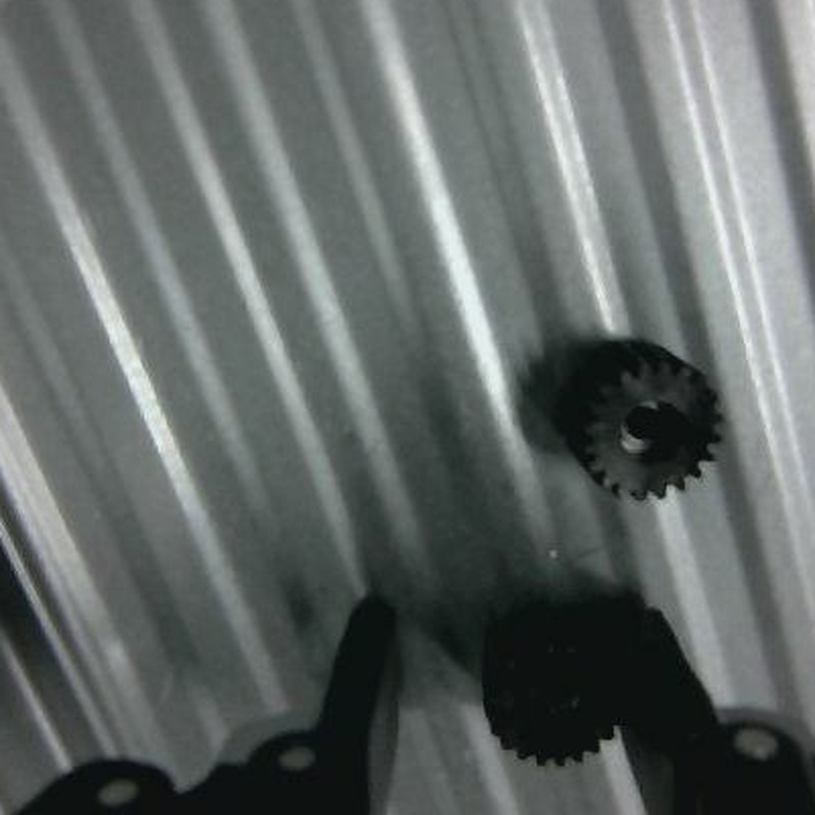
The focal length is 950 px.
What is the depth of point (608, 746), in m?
0.159
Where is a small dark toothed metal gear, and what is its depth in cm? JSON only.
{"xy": [639, 409], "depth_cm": 13.7}
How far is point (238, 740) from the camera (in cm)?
14.9
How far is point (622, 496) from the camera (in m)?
0.148
